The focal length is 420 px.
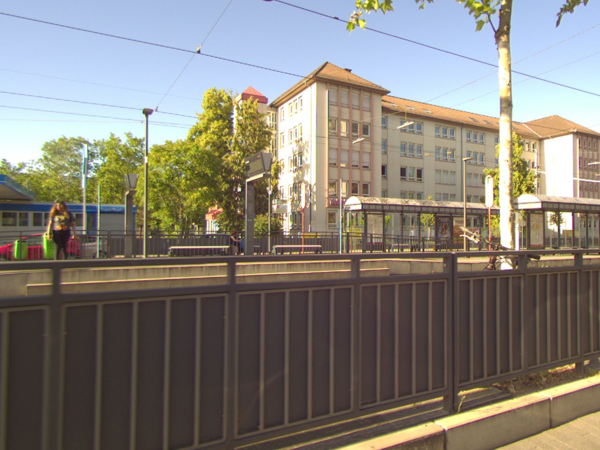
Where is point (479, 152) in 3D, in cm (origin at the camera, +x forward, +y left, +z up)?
(6541, -2895, 1115)

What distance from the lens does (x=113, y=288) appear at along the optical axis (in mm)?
10457

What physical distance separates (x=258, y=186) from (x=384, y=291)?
114ft

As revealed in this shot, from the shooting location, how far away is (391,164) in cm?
5596

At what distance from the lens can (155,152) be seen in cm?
3768

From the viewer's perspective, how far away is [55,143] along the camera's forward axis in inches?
3015

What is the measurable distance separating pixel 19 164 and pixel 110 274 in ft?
255

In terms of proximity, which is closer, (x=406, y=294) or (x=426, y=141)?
(x=406, y=294)

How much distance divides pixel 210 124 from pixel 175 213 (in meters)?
17.1

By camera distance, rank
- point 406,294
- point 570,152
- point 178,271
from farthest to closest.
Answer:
point 570,152 → point 178,271 → point 406,294

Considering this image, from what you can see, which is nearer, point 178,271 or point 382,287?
point 382,287

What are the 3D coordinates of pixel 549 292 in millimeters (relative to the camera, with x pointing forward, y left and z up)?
(3083, -1917, -496)

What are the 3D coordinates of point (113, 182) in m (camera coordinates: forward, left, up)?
(74.34, 31.60, 7.02)

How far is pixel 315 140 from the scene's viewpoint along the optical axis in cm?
4475

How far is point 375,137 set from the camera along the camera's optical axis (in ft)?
158

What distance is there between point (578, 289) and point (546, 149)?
76726 mm

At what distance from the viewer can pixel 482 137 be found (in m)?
63.7

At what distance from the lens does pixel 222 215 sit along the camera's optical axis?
4615 centimetres

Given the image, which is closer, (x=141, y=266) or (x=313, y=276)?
(x=141, y=266)

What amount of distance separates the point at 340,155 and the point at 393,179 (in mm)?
12783

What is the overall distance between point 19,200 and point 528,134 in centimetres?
7236

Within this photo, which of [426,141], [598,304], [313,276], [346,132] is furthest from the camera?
[426,141]

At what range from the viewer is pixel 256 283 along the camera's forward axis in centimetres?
1134
